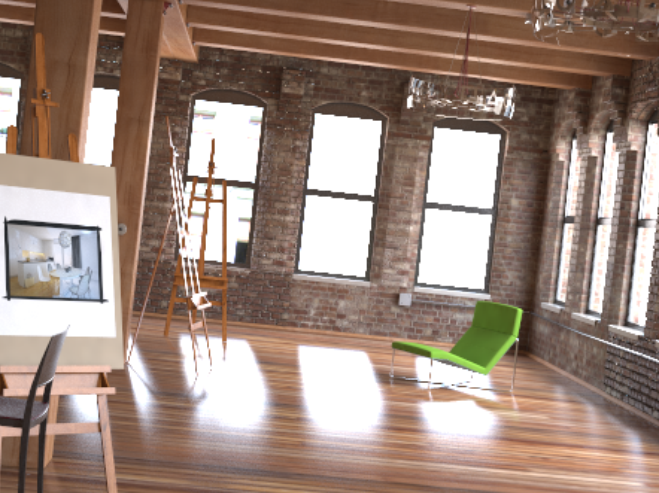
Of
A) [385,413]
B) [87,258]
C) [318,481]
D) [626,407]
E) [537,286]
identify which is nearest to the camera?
[87,258]

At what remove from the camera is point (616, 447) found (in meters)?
9.57

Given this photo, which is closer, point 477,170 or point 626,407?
point 626,407

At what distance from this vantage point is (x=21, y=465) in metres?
4.15

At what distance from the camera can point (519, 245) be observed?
16.2m

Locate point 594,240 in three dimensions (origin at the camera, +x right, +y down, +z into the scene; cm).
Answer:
(286, -7, 1424)

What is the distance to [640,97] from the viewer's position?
12.4 meters

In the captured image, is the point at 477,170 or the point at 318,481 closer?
the point at 318,481

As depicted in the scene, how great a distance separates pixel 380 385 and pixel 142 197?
267cm

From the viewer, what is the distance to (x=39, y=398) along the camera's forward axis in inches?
266

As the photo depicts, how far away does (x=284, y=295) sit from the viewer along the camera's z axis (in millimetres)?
16058

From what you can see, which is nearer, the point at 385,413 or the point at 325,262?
the point at 385,413

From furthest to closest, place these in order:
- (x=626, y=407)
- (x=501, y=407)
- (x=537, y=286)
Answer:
(x=537, y=286) → (x=626, y=407) → (x=501, y=407)

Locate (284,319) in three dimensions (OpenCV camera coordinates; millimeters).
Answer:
(-550, 886, 16075)

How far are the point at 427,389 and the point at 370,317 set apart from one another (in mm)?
4422

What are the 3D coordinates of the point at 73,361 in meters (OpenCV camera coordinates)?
(-1.14, 0.51, 5.91)

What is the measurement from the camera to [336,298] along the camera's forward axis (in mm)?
16112

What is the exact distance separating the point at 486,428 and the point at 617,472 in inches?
58.7

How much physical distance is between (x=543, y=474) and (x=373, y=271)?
26.7 feet

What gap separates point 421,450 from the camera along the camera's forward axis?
8550 millimetres

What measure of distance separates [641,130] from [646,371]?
2558mm

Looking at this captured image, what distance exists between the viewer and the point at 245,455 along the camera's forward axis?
7752mm

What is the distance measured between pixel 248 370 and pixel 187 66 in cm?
533
